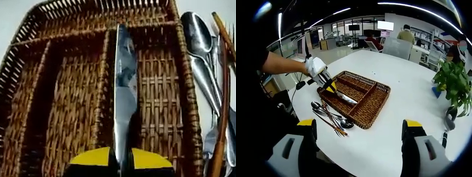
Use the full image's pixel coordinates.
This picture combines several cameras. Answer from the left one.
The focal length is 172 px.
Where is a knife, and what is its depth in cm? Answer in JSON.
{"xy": [124, 91], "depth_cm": 13.8}
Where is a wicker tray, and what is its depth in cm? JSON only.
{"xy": [66, 98], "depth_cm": 21.5}
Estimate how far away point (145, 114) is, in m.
0.183
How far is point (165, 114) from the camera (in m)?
0.178
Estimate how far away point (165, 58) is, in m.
0.214
